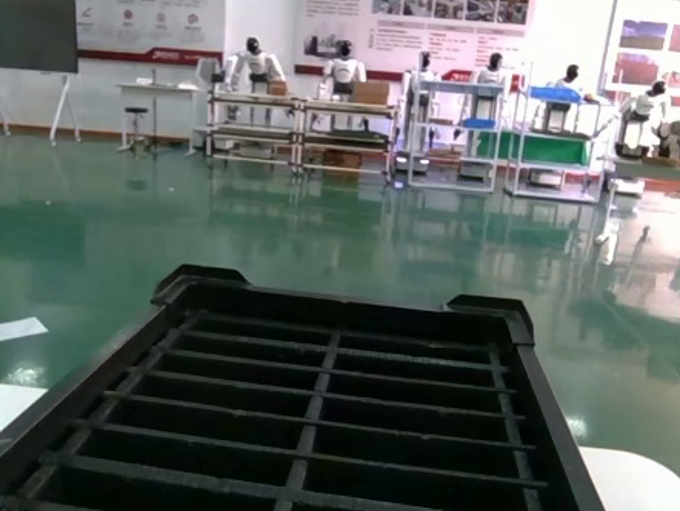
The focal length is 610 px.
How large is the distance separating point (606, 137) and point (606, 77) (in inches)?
25.09

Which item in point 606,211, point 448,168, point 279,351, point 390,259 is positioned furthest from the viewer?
point 448,168

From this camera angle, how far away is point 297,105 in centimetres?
596.2

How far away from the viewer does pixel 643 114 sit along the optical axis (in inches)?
206.51

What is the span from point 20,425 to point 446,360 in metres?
0.318

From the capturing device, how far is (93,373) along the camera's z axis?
0.412 metres

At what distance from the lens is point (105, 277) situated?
3.024 meters

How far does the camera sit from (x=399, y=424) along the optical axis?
42.7cm

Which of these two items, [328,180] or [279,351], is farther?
[328,180]

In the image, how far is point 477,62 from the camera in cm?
629.7

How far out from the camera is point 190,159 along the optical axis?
256.64 inches

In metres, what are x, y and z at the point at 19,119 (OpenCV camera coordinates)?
(-3.571, -1.514, 6.671)

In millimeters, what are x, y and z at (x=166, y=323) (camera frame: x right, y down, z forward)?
(-152, 60, 528)

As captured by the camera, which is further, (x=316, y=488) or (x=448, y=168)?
(x=448, y=168)

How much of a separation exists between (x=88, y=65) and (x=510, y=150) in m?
4.574

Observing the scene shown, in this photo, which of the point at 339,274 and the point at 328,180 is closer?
the point at 339,274

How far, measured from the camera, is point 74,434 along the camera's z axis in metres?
0.377

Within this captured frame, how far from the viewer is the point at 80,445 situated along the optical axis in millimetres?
367

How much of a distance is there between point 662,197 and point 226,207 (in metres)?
4.560

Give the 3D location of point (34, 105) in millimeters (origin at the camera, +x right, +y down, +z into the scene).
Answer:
(-3372, -1655, 6625)

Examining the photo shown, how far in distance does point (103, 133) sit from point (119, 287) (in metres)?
4.419

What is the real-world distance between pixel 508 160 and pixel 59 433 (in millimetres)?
6080

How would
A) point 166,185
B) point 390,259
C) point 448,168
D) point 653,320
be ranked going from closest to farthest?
point 653,320 < point 390,259 < point 166,185 < point 448,168
